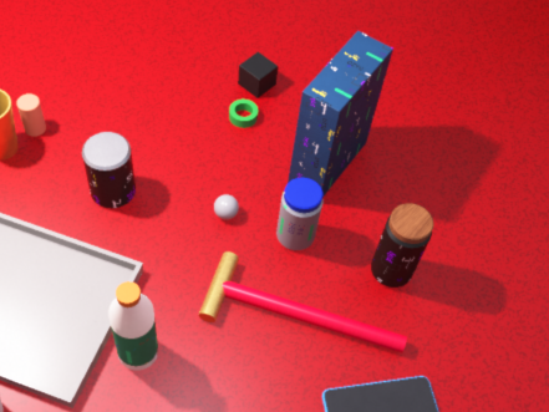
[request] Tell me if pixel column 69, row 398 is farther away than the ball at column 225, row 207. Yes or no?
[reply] No
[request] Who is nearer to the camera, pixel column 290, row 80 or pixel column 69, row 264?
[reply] Pixel column 69, row 264
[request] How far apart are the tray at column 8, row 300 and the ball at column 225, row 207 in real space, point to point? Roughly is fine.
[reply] About 0.36 metres
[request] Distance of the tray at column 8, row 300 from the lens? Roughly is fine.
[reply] About 1.11 metres
